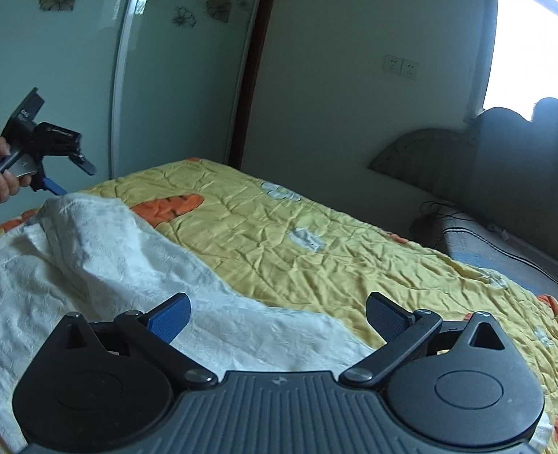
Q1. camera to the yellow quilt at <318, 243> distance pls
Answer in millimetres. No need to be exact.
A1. Around 512 mm.

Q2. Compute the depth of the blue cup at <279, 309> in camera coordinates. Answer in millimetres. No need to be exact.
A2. No blue cup visible.

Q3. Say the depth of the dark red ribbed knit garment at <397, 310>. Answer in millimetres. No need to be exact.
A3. No dark red ribbed knit garment in view.

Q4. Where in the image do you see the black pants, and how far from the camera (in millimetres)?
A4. Not in frame.

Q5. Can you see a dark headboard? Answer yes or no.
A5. Yes.

